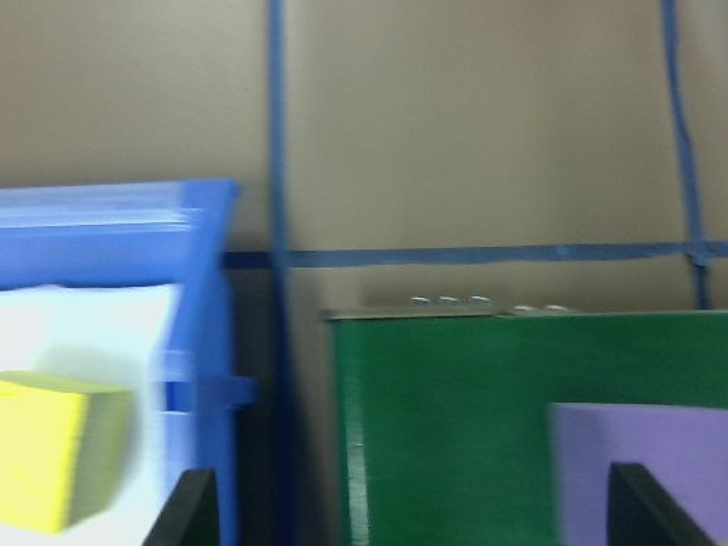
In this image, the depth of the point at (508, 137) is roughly 374 mm.
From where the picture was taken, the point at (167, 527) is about 118 mm away.
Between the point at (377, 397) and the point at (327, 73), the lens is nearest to the point at (377, 397).
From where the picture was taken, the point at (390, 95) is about 379 mm away.
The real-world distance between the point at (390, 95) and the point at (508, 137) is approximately 74 mm.
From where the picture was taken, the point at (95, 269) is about 333 mm away.
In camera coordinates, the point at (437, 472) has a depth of 285 mm.
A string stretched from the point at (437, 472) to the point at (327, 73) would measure 236 mm.
